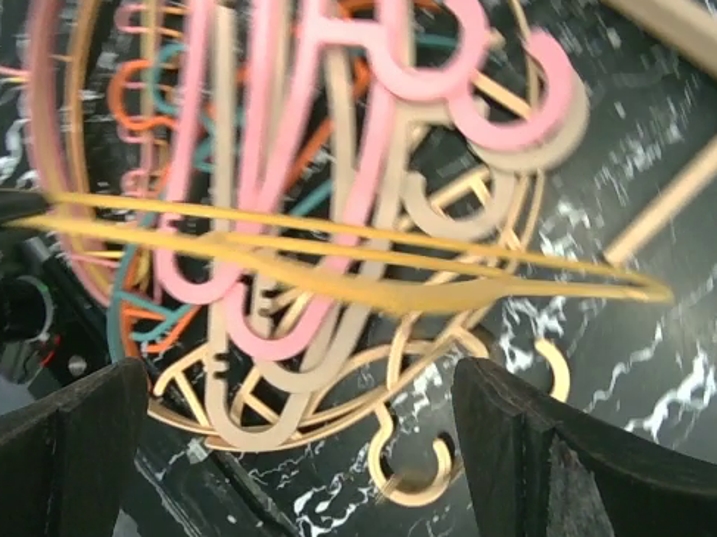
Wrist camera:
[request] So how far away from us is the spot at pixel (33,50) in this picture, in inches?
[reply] That's 20.4 inches.
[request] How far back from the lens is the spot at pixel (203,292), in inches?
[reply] Somewhere near 17.5 inches.
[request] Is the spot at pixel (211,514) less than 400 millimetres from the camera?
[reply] no
